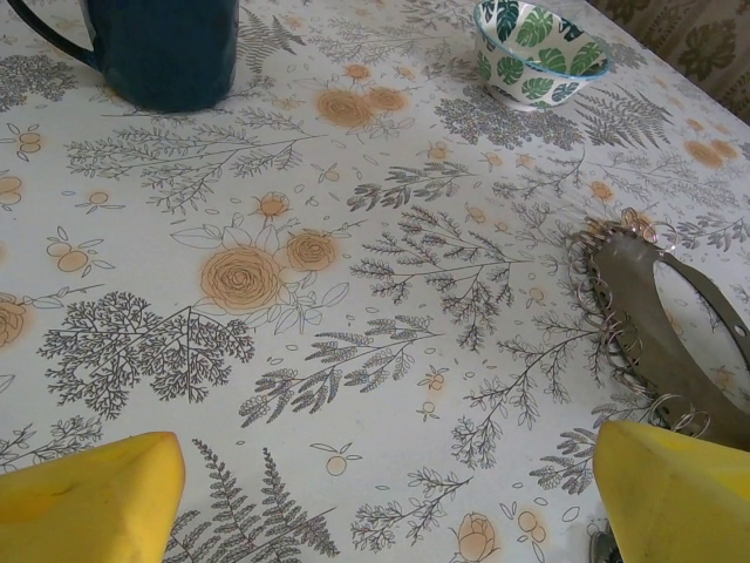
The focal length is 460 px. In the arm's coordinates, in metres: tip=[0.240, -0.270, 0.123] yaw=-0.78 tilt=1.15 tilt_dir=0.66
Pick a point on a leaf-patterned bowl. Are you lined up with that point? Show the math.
Leaf-patterned bowl: pixel (513, 55)
Going straight down, the gripper lands at: (312, 541)
Gap right in the picture ≈ 0.116 m
Gap up in the picture ≈ 0.320 m
Picture right, in the arm's axes = (cos(yaw), sin(yaw)) = (cos(-0.78), sin(-0.78)) = (0.711, -0.703)
Picture up, in the arm's axes = (-sin(yaw), cos(yaw)) = (0.703, 0.711)
Move = gap right × picture right + gap up × picture up = 0.116 × (0.711, -0.703) + 0.320 × (0.703, 0.711) = (0.307, 0.146) m
New position = tip + move = (0.240, -0.270) + (0.307, 0.146) = (0.547, -0.124) m
Length of the move = √(0.307² + 0.146²) = 0.340 m
Lined up (within 0.02 m)? 0.340 ≥ 0.02, so no
